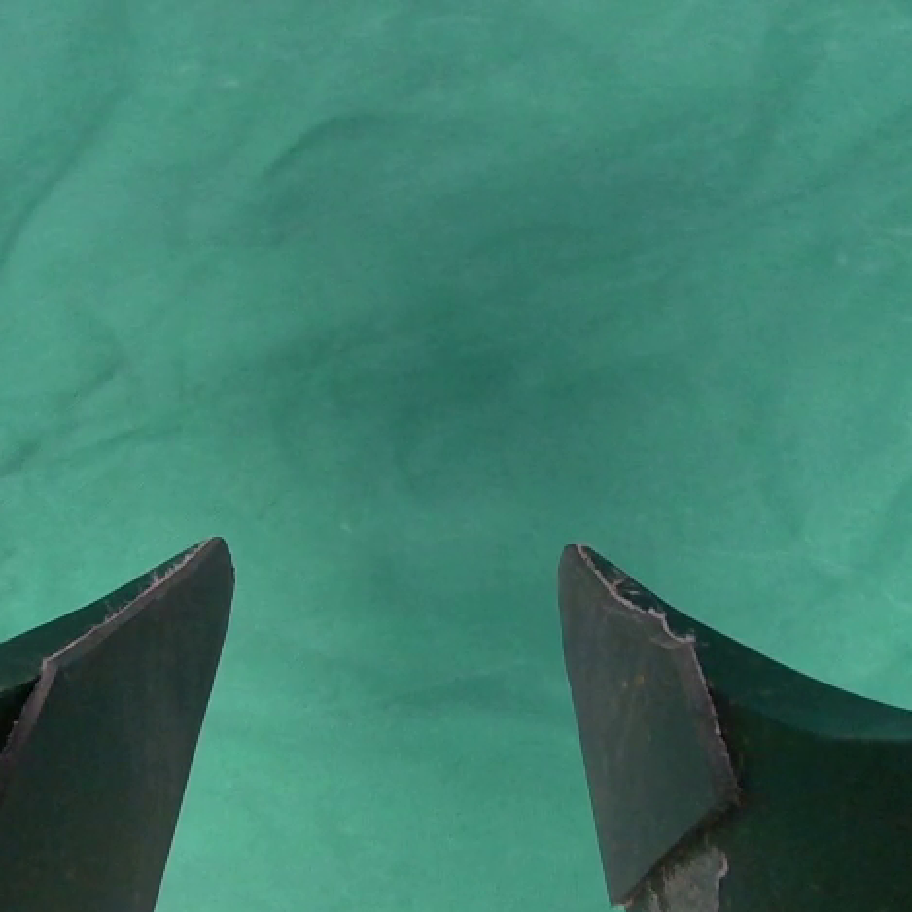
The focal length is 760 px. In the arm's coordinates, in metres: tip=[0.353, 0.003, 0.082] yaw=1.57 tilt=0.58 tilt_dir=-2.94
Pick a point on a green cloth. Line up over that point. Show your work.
Green cloth: at (409, 296)
Going straight down, the gripper lands at: (433, 463)
Offset right in the picture ≈ -0.007 m
Offset up in the picture ≈ 0.045 m
Picture right, in the arm's axes = (cos(yaw), sin(yaw)) = (cos(1.57), sin(1.57)) = (0.001, 1.000)
Picture up, in the arm's axes = (-sin(yaw), cos(yaw)) = (-1.000, 0.001)
Move = offset right × picture right + offset up × picture up = -0.007 × (0.001, 1.000) + 0.045 × (-1.000, 0.001) = (-0.045, -0.007) m
Target = tip + move = (0.353, 0.003) + (-0.045, -0.007) = (0.308, -0.004) m
Distance to move = √((-0.045)² + (-0.007)²) = 0.046 m
Lined up before the move (within 0.02 m)? 0.046 ≥ 0.02, so no
